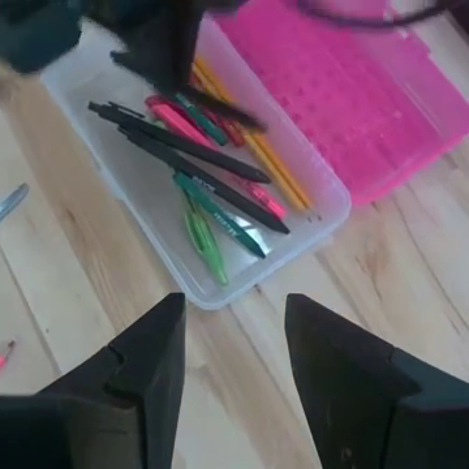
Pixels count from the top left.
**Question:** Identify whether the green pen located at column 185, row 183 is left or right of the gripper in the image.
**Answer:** left

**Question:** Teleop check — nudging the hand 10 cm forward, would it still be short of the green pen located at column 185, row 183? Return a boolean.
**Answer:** true

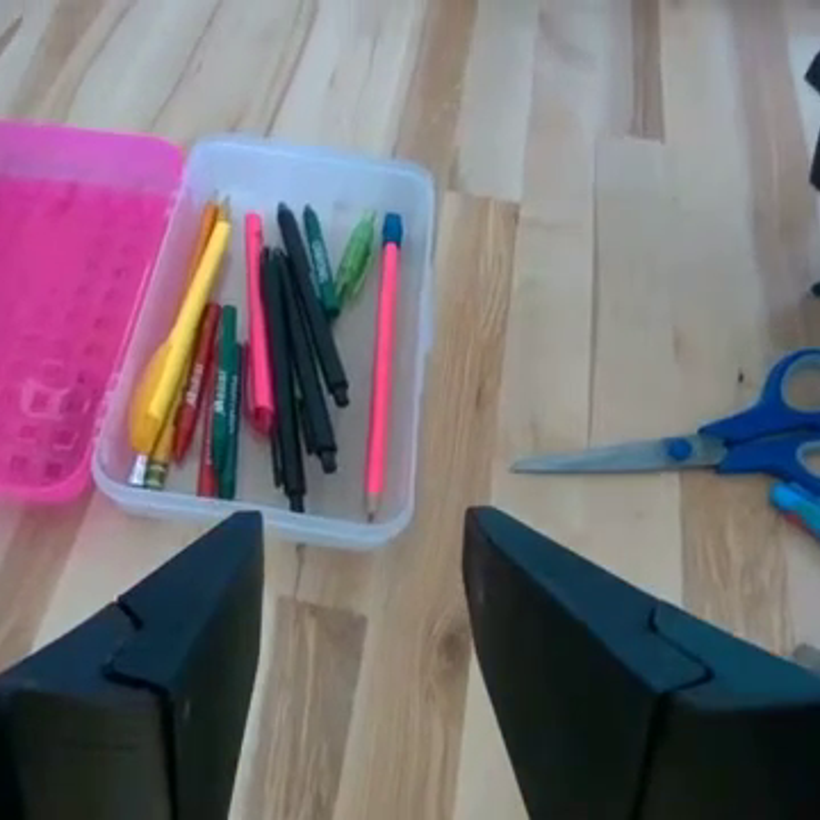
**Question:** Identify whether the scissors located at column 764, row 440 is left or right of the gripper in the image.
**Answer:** right

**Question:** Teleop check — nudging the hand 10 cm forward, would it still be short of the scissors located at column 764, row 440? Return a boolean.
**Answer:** true

